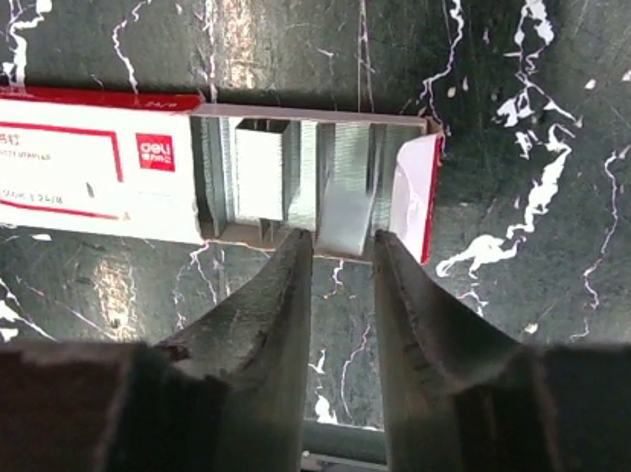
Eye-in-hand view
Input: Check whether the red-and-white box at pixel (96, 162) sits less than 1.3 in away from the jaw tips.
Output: Nope
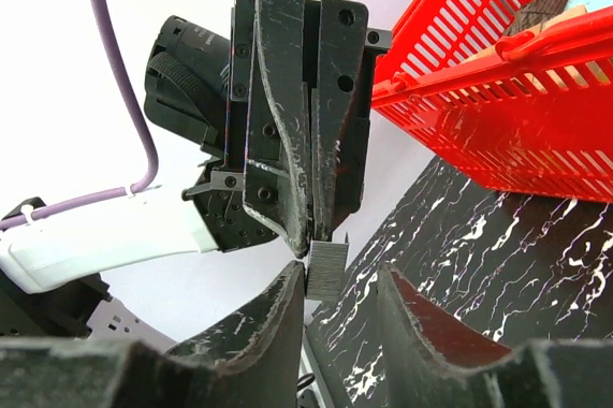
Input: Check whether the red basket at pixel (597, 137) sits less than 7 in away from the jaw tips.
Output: Nope
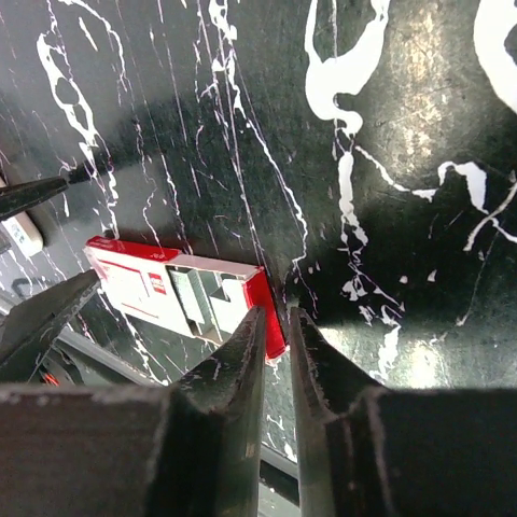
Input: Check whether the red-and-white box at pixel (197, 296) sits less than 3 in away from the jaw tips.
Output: Yep
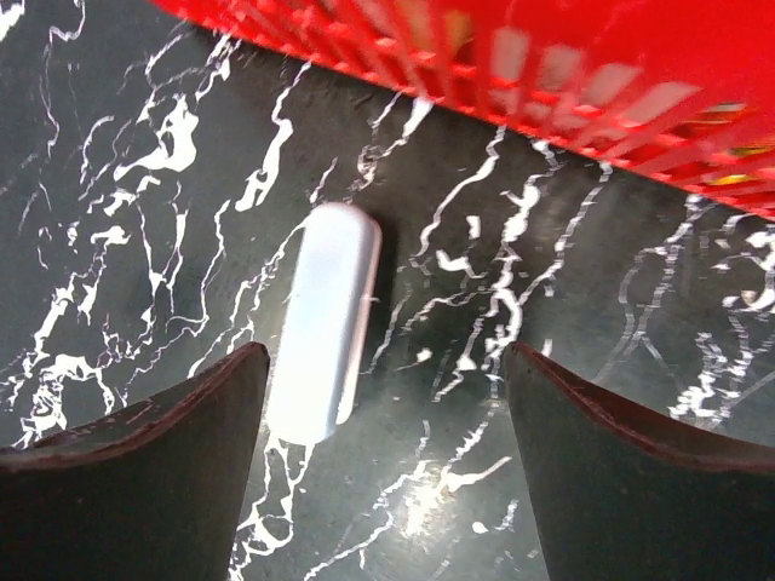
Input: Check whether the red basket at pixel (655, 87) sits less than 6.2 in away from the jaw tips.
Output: Yep
